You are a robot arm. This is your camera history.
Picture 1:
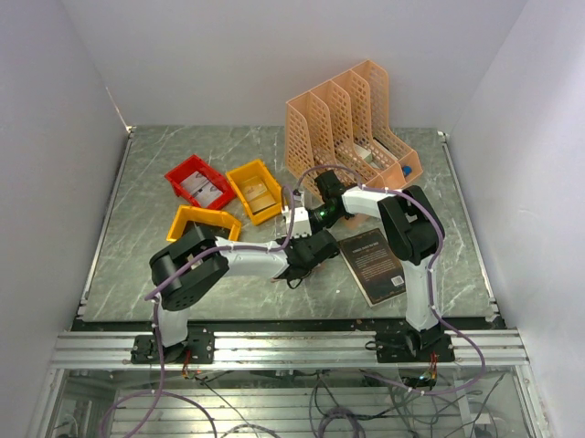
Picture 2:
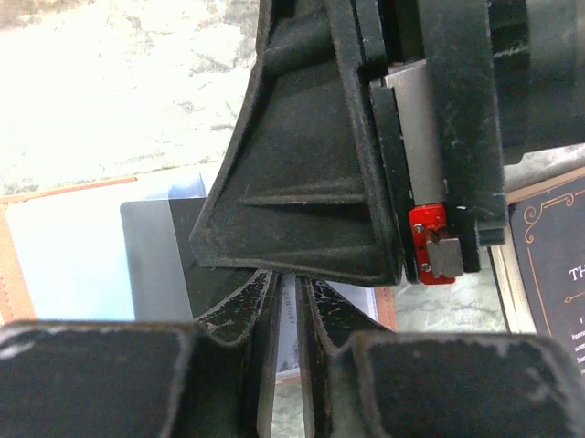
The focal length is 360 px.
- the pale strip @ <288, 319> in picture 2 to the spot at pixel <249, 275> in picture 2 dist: 0.03 metres
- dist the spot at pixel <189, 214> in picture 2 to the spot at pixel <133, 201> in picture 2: 0.02 metres
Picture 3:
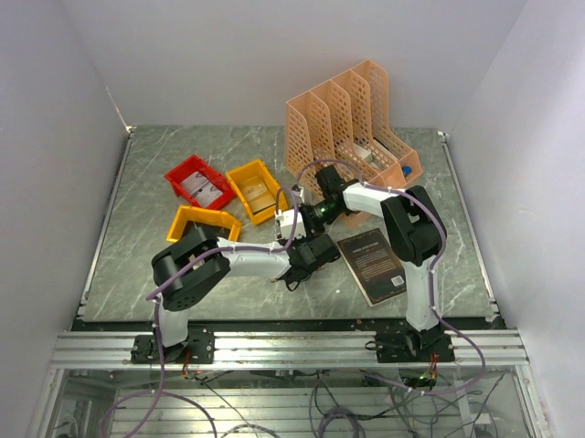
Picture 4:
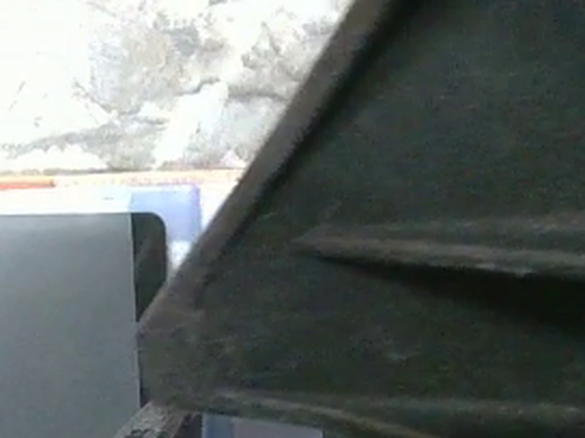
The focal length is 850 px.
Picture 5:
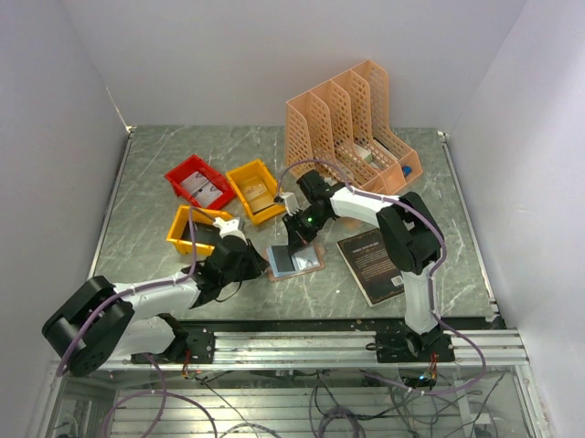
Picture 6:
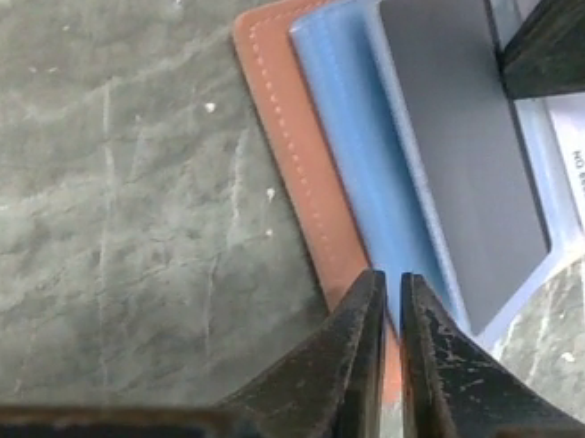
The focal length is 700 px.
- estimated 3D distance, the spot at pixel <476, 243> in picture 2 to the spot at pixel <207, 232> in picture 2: 0.08 metres
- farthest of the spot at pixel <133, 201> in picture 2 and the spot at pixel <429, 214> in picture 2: the spot at pixel <133, 201> in picture 2
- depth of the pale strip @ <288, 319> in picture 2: 0.16 metres
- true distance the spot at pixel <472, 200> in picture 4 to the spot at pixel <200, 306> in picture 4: 0.04 metres
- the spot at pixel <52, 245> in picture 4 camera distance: 0.15 metres
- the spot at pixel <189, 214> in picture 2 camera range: 0.14 metres
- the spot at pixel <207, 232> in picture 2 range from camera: 0.12 metres
